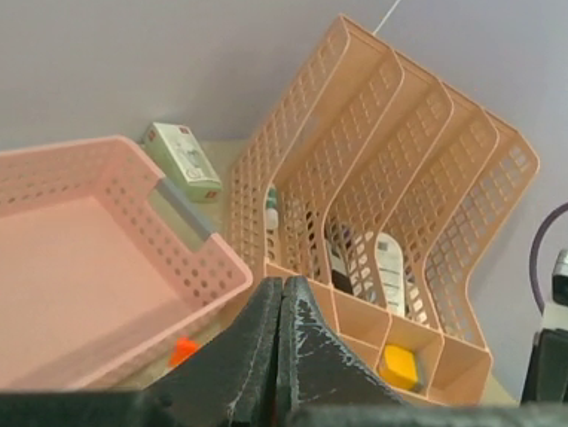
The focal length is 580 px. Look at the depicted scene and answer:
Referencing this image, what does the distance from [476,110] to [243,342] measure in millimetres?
741

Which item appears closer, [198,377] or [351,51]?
[198,377]

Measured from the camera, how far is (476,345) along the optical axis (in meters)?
0.724

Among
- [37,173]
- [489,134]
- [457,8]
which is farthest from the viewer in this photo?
[457,8]

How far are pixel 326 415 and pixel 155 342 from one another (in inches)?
17.30

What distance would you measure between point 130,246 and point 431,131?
39.3cm

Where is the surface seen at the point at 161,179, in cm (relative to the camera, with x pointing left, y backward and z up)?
(12.3, -59.3, 3.5)

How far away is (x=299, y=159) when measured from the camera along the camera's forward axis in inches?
31.53

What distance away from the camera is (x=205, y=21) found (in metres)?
0.675

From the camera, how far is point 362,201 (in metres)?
0.795

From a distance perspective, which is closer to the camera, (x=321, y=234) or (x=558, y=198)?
(x=321, y=234)

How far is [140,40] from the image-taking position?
2.079 ft

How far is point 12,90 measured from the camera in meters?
0.577

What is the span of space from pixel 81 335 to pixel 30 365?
0.168ft

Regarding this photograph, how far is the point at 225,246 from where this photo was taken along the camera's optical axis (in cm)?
57.3

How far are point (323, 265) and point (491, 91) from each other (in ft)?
1.324

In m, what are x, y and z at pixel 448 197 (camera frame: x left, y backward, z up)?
(-0.222, -0.768, 0.022)

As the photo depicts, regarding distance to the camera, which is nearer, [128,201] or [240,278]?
[240,278]

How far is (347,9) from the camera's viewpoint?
0.842 m

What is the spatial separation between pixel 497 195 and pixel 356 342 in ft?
1.077

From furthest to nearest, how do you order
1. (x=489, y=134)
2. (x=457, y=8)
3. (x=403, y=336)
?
(x=457, y=8) → (x=489, y=134) → (x=403, y=336)

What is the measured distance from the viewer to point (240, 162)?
0.793 meters

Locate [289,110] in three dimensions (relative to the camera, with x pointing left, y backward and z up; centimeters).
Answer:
(-0.7, -70.1, 12.5)
